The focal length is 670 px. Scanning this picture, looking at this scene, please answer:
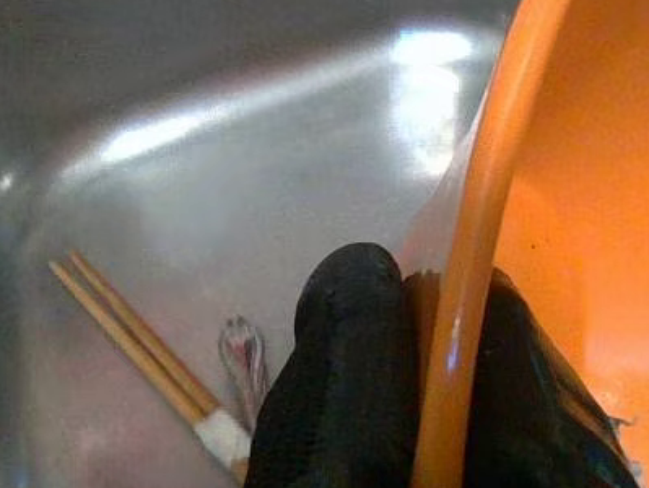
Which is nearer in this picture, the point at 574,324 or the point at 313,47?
the point at 574,324

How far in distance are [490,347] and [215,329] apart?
23.4 cm

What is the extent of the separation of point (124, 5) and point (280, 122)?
9.7cm

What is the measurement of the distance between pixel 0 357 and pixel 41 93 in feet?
0.372

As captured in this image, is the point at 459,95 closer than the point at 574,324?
No

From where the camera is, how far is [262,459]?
62 mm

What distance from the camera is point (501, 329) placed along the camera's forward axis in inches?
2.66

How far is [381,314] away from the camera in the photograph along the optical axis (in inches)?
2.87

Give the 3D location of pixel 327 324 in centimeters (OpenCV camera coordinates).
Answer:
(0.0, 0.9, 7.2)

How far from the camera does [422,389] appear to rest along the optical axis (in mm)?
67

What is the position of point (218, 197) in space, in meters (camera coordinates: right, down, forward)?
(-0.053, -0.023, 0.329)

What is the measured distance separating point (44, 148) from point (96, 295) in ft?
0.232

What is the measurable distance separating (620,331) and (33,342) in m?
0.224

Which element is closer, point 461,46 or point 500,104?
point 500,104

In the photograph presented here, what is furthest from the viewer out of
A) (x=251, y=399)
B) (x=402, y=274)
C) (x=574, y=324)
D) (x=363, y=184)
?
(x=363, y=184)

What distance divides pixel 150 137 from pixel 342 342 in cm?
28.1

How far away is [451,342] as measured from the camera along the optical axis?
63mm

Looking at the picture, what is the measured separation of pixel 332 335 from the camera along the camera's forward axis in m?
0.070

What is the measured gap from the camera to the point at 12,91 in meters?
0.278

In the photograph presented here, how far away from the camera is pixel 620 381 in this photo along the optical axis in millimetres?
145

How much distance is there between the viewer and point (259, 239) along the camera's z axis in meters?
0.316

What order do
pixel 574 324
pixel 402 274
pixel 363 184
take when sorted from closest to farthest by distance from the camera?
pixel 402 274 → pixel 574 324 → pixel 363 184

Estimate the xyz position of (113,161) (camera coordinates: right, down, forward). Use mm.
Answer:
(-103, -40, 321)
